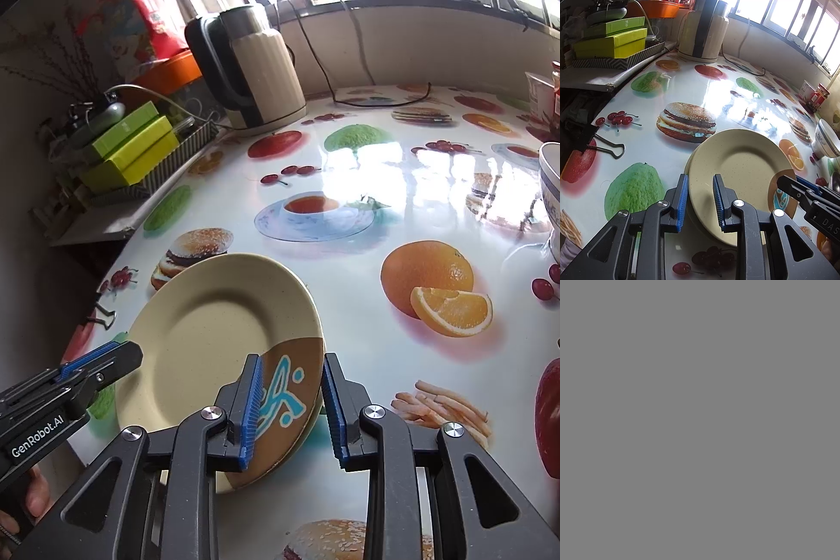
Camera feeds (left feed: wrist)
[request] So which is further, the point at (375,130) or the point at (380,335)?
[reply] point at (375,130)
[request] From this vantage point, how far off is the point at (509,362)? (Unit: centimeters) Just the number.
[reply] 10.3
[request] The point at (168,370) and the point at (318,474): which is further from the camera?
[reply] point at (168,370)
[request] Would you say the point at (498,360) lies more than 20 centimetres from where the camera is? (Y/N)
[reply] N.
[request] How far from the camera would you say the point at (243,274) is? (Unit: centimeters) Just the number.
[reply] 14.8
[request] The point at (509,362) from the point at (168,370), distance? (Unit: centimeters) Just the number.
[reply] 20.3
